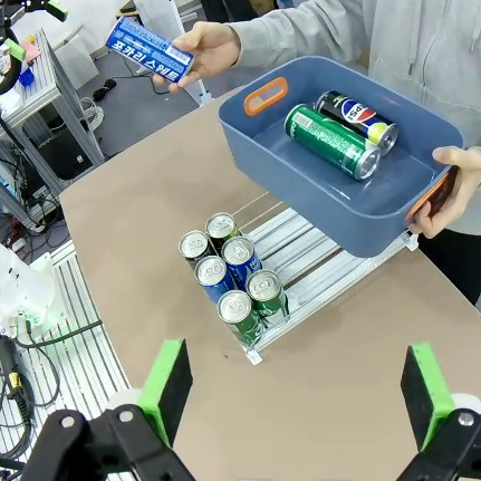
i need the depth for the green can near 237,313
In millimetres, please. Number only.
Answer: 577
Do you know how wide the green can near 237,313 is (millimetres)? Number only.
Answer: 48
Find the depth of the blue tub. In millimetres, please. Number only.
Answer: 555
